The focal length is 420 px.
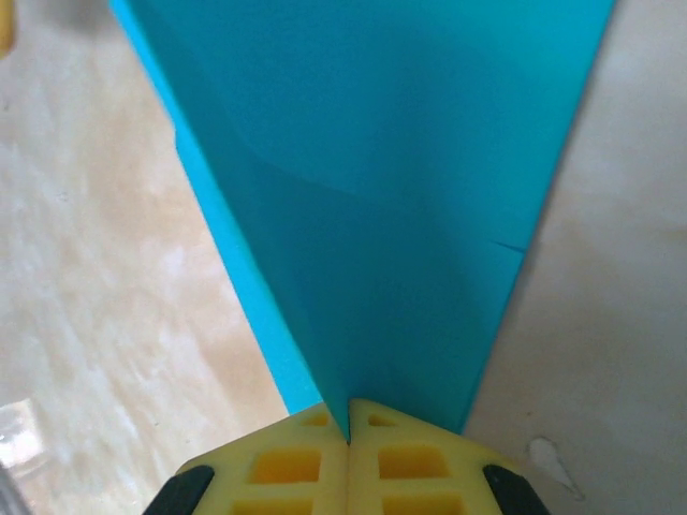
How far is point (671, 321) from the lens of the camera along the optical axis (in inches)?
2.50

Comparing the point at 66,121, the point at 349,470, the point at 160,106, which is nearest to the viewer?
the point at 349,470

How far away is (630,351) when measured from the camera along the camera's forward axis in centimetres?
6.7

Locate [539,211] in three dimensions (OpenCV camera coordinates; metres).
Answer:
(0.033, -0.009, 0.071)

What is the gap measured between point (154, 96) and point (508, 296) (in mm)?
113

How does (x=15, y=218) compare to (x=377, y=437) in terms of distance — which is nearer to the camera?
(x=377, y=437)

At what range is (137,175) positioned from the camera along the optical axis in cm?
13.4

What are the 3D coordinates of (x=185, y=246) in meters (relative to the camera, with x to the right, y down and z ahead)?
(-0.047, -0.005, 0.125)

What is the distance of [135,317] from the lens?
0.471 feet

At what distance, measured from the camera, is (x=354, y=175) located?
0.251ft

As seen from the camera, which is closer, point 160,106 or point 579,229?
point 579,229

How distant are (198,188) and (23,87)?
11.4cm

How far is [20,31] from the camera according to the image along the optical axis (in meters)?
0.164

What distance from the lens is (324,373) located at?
79 millimetres

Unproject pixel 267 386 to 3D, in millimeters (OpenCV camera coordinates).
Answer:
(-20, 33, 113)

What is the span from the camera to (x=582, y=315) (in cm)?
7.0

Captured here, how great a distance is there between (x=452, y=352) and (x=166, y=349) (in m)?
0.097

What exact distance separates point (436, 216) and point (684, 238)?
0.037 m

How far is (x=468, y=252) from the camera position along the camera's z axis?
74 millimetres

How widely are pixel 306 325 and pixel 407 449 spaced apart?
2.7 centimetres

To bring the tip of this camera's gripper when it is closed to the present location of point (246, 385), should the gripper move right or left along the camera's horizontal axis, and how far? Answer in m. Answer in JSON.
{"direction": "left", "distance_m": 0.028}

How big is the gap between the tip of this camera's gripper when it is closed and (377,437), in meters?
0.022

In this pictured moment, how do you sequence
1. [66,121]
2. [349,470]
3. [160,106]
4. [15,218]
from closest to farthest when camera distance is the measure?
[349,470] < [160,106] < [66,121] < [15,218]

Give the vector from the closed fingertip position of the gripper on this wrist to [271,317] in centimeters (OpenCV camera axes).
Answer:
(-1.9, -2.1, 1.4)

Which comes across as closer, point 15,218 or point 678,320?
point 678,320

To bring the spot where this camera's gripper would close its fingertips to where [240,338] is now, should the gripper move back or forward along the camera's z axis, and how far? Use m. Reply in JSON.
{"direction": "forward", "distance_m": 0.023}
